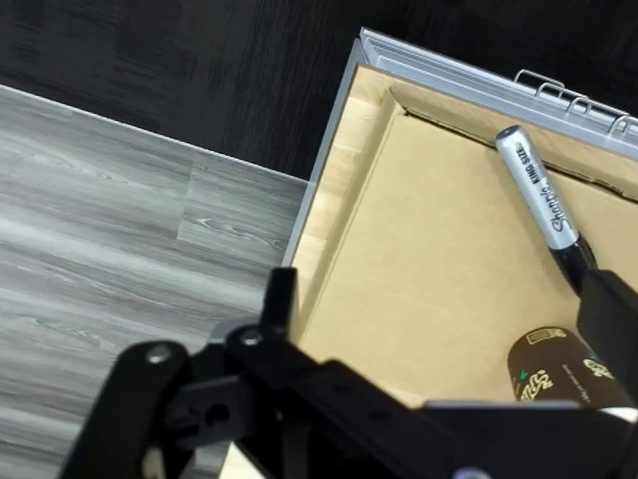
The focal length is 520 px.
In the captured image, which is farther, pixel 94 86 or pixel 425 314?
pixel 94 86

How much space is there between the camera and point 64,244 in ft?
4.792

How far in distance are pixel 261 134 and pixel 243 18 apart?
0.266m

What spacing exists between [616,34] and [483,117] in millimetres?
1000

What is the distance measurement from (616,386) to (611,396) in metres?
0.012

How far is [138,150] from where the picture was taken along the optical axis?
4.387ft

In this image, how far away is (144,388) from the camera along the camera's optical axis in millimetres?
98

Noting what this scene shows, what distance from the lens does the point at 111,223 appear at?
142.8 cm

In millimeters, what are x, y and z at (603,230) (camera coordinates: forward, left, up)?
(367, -204, 7)

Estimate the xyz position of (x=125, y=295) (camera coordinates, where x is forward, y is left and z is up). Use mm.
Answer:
(1524, 550, -159)

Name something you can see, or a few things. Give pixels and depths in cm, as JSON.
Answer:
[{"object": "cup", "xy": [558, 369], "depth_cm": 34.9}]

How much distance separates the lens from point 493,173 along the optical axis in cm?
35.4

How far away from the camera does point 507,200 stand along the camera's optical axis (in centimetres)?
36.1

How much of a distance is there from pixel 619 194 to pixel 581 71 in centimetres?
99.9

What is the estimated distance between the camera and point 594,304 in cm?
14.9

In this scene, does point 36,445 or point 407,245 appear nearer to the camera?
point 407,245

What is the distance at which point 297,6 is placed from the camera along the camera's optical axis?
1.178m

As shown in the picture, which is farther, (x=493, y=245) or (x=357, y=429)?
(x=493, y=245)
